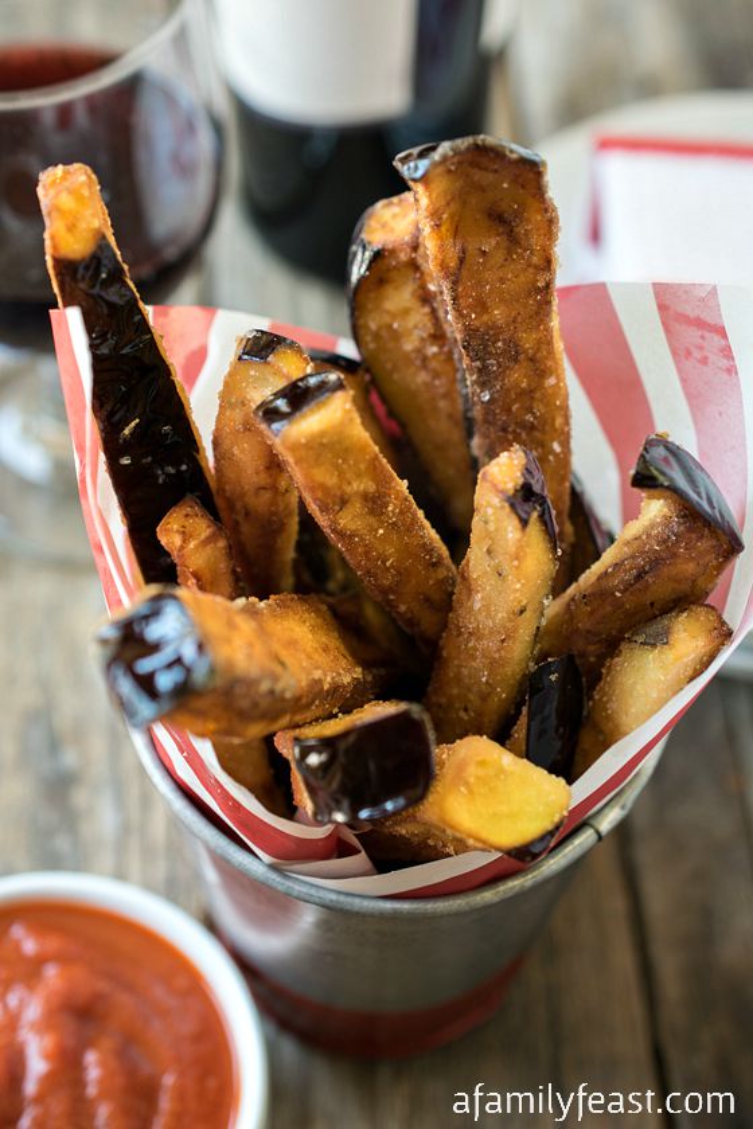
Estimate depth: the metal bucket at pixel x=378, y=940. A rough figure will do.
39 cm

